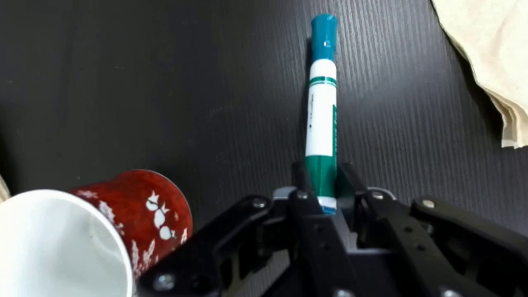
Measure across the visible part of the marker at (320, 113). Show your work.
Physical span ≈ 1.7 cm
Edges: (308, 113), (336, 114)
Span in the image = √((336 - 308)² + (114 - 113)²) = 28 px
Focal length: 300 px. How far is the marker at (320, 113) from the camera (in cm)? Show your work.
Distance from the camera = focal length × physical span / span in the image = 300 × 1.7 / 28 = 18.2 cm
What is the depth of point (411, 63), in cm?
22.2
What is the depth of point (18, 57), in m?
0.25
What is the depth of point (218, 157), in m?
0.24
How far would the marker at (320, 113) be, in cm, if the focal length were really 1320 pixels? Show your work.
Distance from the camera = focal length × physical span / span in the image = 1320 × 1.7 / 28 = 80.1 cm
